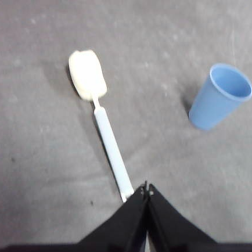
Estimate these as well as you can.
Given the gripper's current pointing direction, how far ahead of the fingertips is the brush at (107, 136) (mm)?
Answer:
272 mm
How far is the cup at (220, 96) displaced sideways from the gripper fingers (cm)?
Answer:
11.9 cm right
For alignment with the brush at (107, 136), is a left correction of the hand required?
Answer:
yes
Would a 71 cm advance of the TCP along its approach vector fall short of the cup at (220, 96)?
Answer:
no
